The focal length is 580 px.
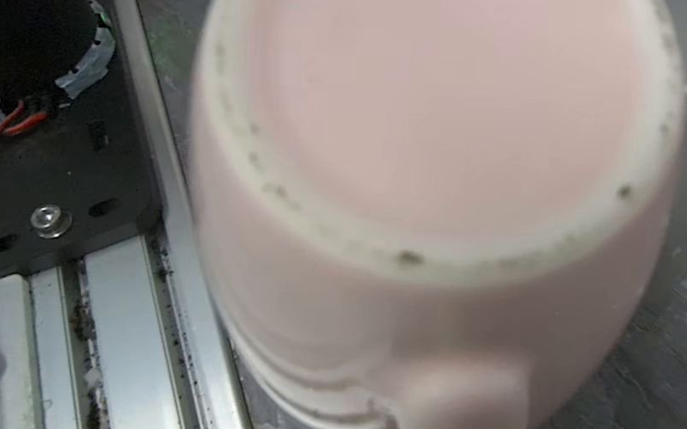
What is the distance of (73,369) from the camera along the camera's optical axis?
233mm

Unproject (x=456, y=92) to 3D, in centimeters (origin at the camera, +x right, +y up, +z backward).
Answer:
(1.3, 1.3, -6.1)

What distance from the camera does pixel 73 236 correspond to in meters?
0.248

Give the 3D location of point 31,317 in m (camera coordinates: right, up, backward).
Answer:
(-0.108, -0.033, -0.242)

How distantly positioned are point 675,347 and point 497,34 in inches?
7.46

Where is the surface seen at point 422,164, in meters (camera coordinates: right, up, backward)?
(0.009, 0.005, -0.060)

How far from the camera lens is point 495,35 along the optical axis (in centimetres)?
6.3

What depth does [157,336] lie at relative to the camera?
23.4cm

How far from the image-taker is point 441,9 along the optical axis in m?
0.064

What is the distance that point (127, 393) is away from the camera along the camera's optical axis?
22.6 centimetres

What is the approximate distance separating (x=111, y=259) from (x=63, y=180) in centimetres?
3.7

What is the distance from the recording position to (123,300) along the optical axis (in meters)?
0.243

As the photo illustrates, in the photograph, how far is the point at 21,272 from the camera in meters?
0.249

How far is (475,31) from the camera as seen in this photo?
6.3cm
